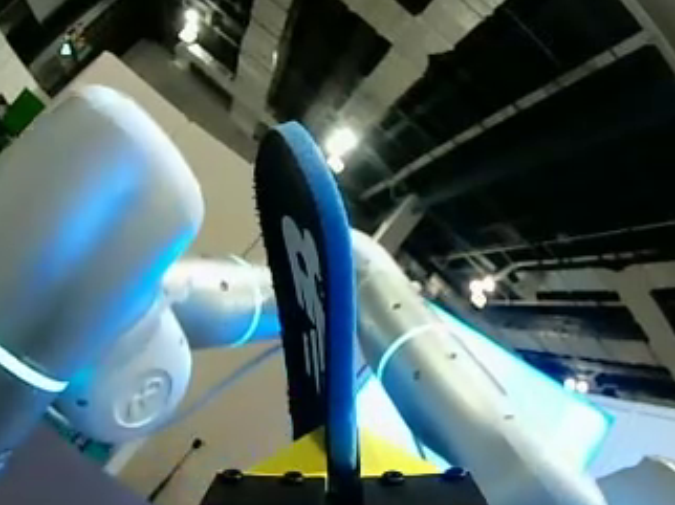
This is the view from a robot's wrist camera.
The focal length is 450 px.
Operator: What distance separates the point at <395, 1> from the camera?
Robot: 5125mm
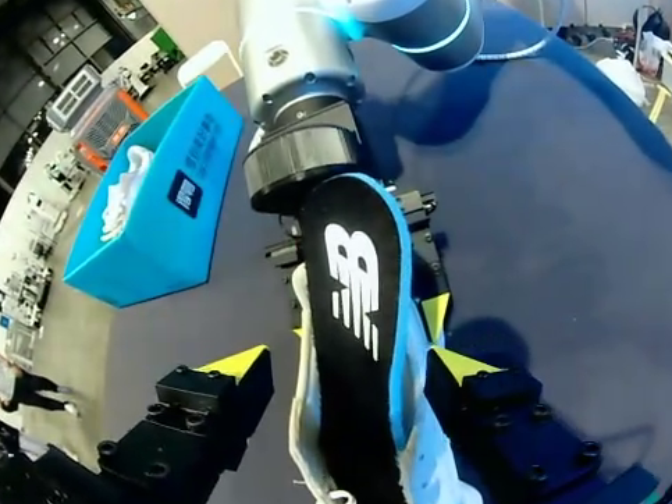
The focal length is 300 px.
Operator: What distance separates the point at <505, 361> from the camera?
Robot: 189mm
